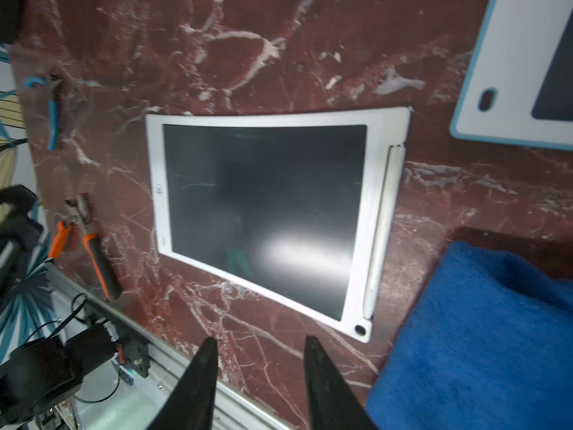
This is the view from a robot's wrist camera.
What is the distance between the camera and the spot at x=409, y=363? Report lengths in cm.
=> about 17.5 cm
What is the distance between the camera and the spot at x=140, y=166? Report lengths in cm.
=> about 28.1 cm
What is the distance between the camera and the spot at x=256, y=259? Report lengths in cm.
=> about 23.0 cm
What is the distance between the camera and the spot at x=340, y=100? Report lengths in cm.
=> about 16.9 cm
What is the distance between the camera and the spot at x=470, y=416? Report lengths in cm.
=> about 15.4 cm
What is the distance between the camera and the spot at x=491, y=327? Report lengths in cm.
=> about 14.1 cm
